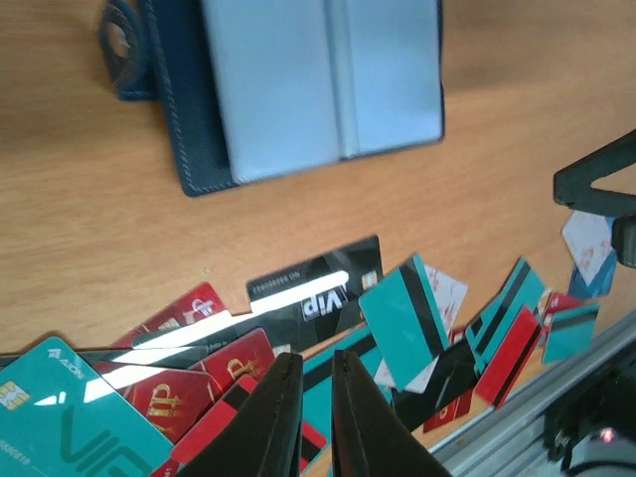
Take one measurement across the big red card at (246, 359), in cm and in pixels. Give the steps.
Actual size ≈ 3.4 cm
Edge pixels: (213, 380), (270, 346)
Size in the image = √((270 − 213)² + (380 − 346)²) = 66 px
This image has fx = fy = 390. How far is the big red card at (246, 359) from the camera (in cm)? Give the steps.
Distance from the camera = focal length × actual size ÷ size in the image = 390 × 3.4 ÷ 66 = 20.1 cm
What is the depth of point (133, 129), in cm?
15.9
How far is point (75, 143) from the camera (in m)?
0.150
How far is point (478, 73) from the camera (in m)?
0.246
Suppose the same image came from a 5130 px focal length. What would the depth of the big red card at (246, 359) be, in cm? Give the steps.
Distance from the camera = focal length × actual size ÷ size in the image = 5130 × 3.4 ÷ 66 = 264.3 cm
